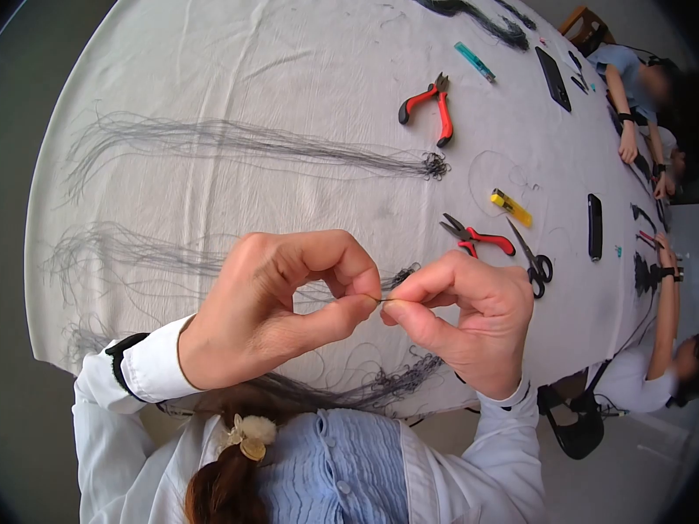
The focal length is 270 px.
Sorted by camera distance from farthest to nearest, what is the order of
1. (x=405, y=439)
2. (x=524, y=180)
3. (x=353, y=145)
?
(x=524, y=180), (x=353, y=145), (x=405, y=439)

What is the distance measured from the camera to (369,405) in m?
0.284

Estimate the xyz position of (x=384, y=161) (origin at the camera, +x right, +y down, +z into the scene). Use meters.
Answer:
(0.038, -0.109, 0.276)

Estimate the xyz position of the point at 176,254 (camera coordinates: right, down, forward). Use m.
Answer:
(-0.175, -0.008, 0.231)

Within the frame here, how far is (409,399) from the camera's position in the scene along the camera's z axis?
0.969ft

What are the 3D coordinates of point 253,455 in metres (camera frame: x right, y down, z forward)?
(-0.067, 0.139, 0.146)

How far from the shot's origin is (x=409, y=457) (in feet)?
0.606

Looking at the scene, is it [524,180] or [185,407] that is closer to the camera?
[185,407]

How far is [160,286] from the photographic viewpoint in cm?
22.7

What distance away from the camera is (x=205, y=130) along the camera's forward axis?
0.231m

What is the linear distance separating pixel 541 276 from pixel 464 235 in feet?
0.572

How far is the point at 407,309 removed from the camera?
0.448ft

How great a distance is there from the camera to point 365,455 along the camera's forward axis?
0.177 m

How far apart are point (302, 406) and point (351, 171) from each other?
25.7 centimetres

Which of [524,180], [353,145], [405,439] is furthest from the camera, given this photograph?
[524,180]

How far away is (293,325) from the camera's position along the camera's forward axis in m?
0.116

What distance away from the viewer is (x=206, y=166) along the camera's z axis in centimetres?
23.4

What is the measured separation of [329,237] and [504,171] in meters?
0.325

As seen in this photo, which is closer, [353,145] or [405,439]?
[405,439]

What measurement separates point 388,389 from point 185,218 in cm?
29.3

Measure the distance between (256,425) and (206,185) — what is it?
0.225 meters

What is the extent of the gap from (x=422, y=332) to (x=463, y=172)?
25.0 cm
